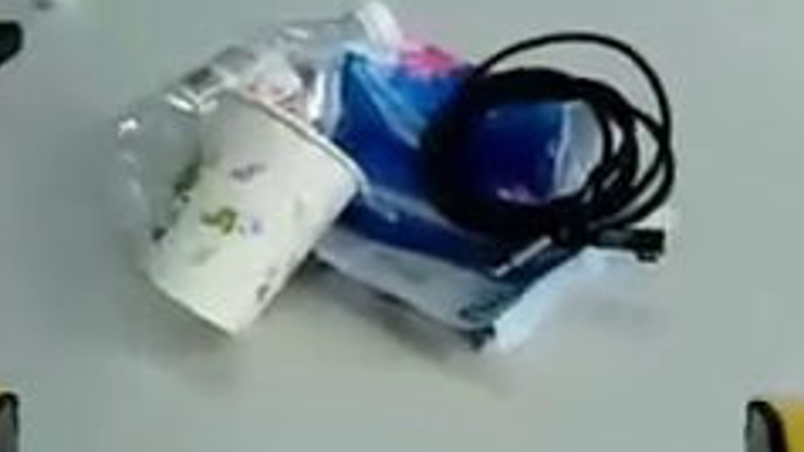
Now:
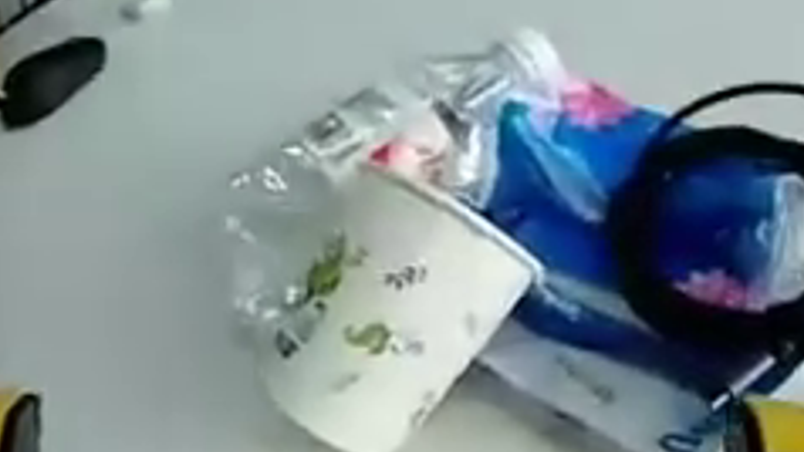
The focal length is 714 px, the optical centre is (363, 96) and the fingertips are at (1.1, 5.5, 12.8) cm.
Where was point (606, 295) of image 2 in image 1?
[420, 202]
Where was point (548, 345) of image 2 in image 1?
[374, 245]
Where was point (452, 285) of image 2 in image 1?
[287, 181]
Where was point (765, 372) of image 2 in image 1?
[540, 251]
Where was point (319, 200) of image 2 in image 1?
[189, 131]
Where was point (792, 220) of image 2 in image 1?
[576, 135]
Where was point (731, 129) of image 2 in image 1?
[532, 70]
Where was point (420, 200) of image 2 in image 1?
[267, 119]
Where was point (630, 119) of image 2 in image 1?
[457, 72]
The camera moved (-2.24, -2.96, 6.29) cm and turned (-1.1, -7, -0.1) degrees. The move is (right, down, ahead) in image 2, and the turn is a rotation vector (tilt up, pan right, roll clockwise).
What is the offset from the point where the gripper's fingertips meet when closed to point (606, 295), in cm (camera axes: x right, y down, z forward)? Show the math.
Match in image 1: (420, 202)
Lens distortion: too large to triangulate
Depth ≈ 23.0 cm
Right of the camera ≈ 8.4 cm
Down from the camera ≈ 6.9 cm
From the fingertips = (right, down, depth) - fingertips = (8.4, 6.9, 23.0) - (1.1, 5.5, 12.8) = (7.3, 1.4, 10.2) cm
Is that point where the fingertips would close? no
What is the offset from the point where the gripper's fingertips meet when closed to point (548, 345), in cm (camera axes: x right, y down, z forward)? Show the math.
Match in image 1: (374, 245)
Lens distortion: too large to triangulate
Depth ≈ 23.1 cm
Right of the camera ≈ 6.4 cm
Down from the camera ≈ 8.7 cm
From the fingertips = (right, down, depth) - fingertips = (6.4, 8.7, 23.1) - (1.1, 5.5, 12.8) = (5.3, 3.2, 10.3) cm
Is that point where the fingertips would close? no
